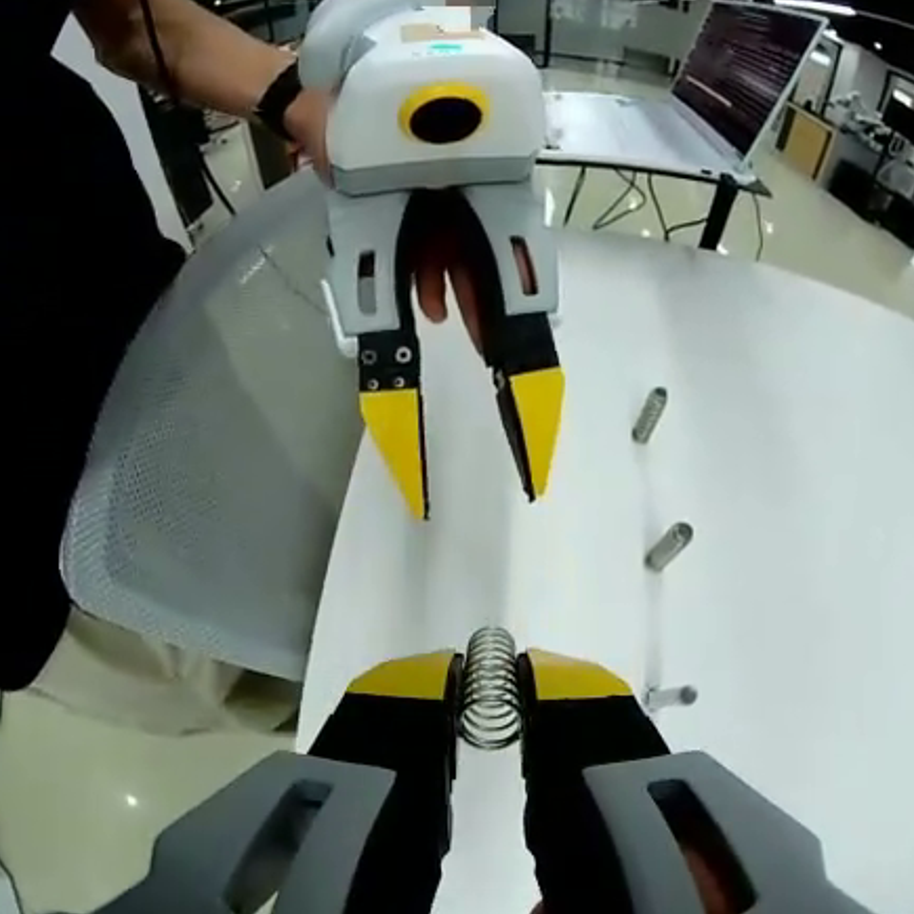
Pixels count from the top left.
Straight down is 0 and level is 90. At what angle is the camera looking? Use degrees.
33 degrees.

